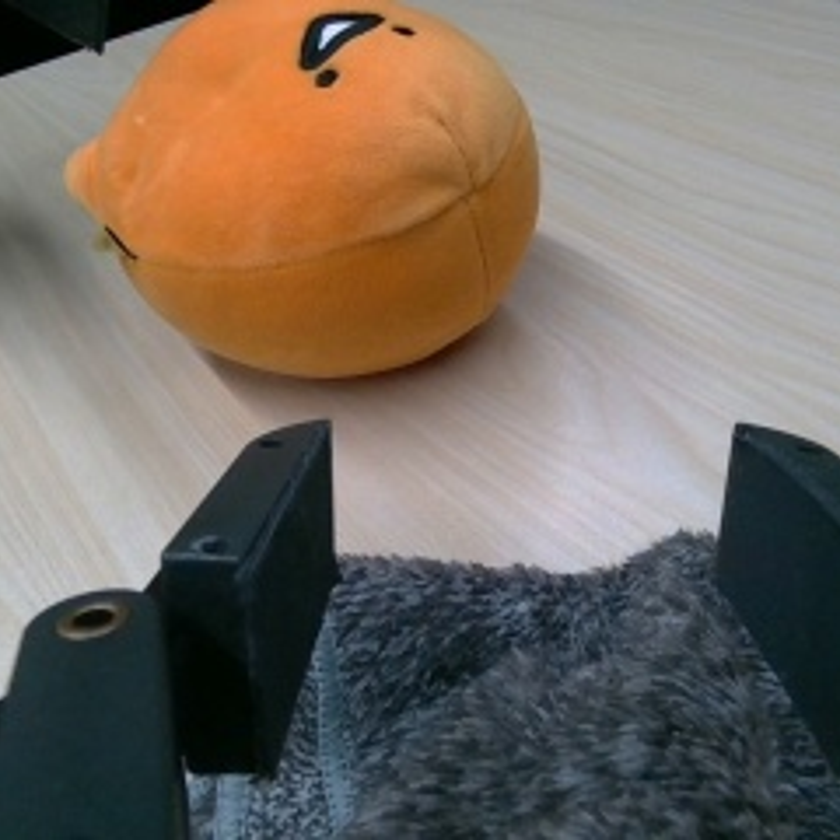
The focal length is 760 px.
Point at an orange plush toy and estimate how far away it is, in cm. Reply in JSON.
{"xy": [302, 180], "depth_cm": 19.0}
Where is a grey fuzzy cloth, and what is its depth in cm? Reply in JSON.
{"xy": [540, 705], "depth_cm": 12.2}
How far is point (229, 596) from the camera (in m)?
0.07
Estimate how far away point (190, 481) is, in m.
0.23
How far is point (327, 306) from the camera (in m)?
0.20
